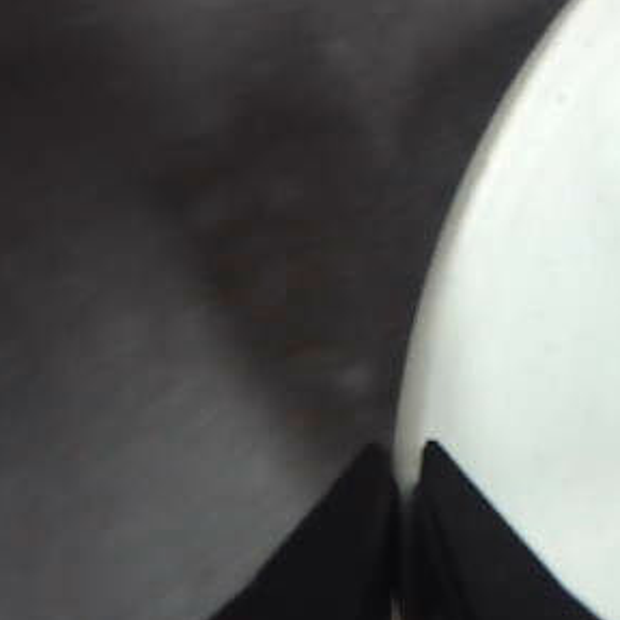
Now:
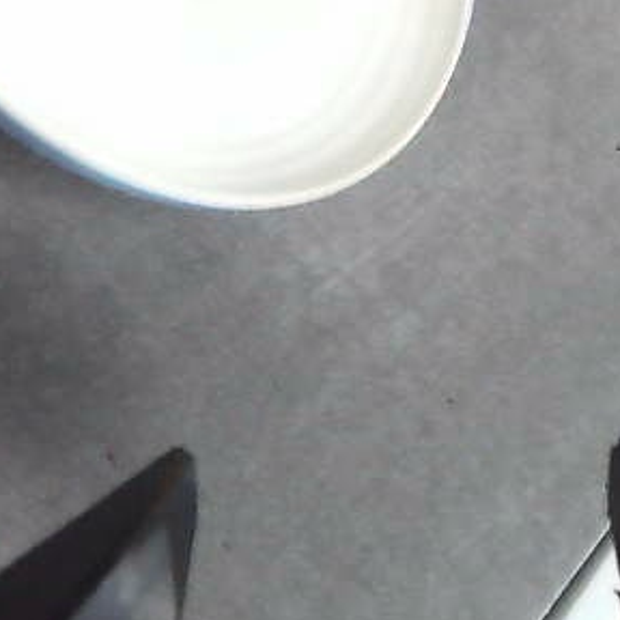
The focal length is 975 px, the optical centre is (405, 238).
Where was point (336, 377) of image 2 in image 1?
out of view
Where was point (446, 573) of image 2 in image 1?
out of view
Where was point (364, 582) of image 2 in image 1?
out of view
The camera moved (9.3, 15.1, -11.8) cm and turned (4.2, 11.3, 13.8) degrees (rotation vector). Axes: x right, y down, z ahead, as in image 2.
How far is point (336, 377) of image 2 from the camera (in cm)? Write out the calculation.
Match in image 1: out of view, so can't triangulate
Depth by eye ≈ 36.0 cm
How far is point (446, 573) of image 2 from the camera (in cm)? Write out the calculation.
Match in image 1: out of view, so can't triangulate
Depth by eye ≈ 35.1 cm
